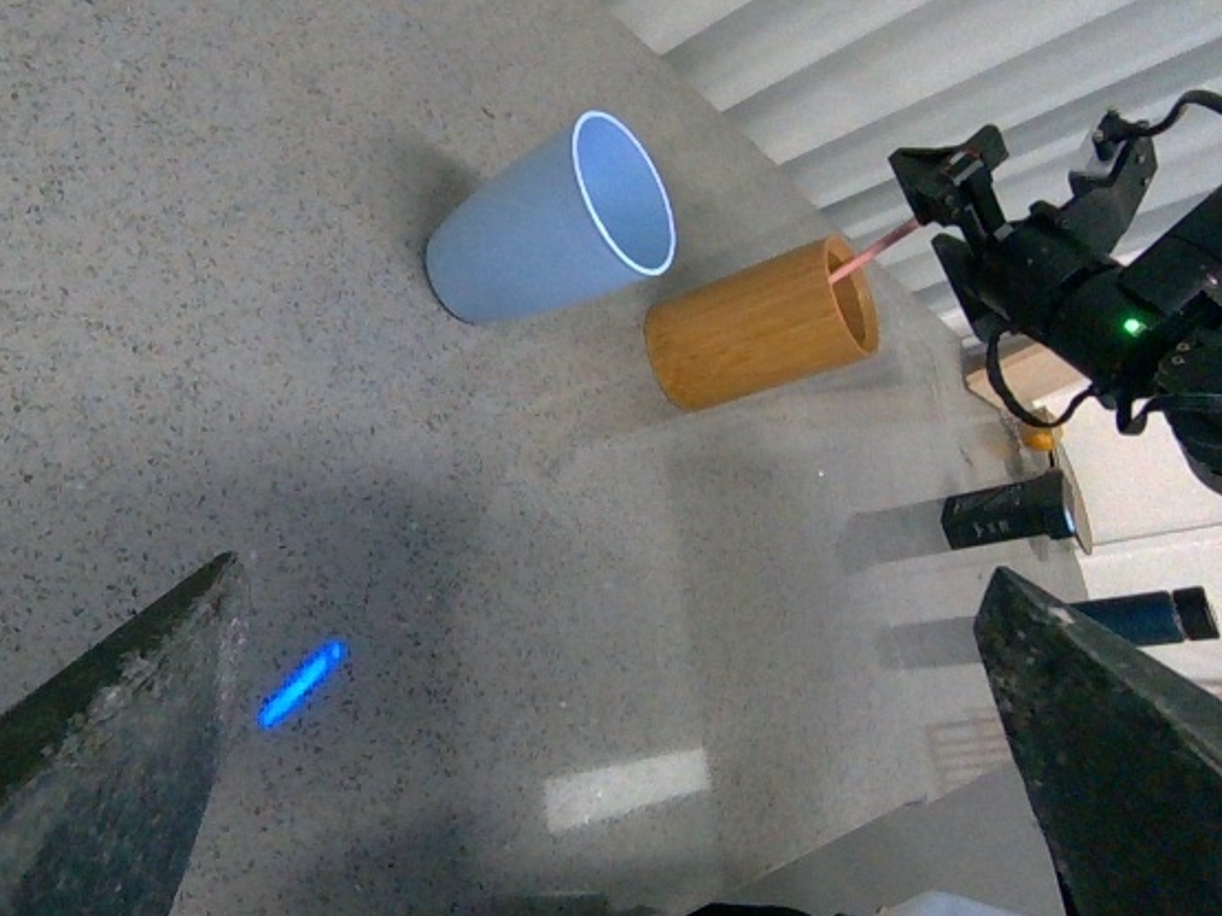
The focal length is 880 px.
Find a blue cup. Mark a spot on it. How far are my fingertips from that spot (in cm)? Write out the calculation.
Where the fingertips would meet: at (598, 592), depth: about 10.2 cm
Blue cup: at (569, 225), depth: about 36.1 cm
Forward = object depth - fingertip depth = 36.1 - 10.2 = 25.9 cm
Right of the fingertips: about 1.4 cm
Down from the fingertips: about -10.4 cm
Straight-line distance = sqrt(forward^2 + right^2 + down^2) = sqrt(25.9^2 + 1.4^2 + (-10.4)^2) = 27.9 cm
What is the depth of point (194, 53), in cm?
35.4
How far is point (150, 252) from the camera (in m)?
0.315
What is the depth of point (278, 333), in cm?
34.9
